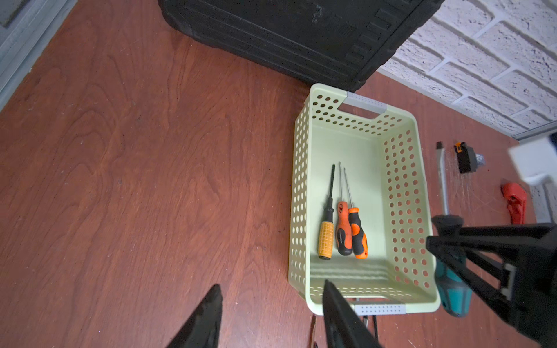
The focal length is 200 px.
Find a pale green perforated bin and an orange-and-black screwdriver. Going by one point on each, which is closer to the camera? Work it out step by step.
Pale green perforated bin: at (376, 146), depth ≈ 40.9 cm
Orange-and-black screwdriver: at (343, 226), depth ≈ 32.6 cm
Depths: 32.6 < 40.9
Closer: orange-and-black screwdriver
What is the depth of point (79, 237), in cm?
24.0
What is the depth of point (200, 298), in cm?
26.1
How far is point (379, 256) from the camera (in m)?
0.352
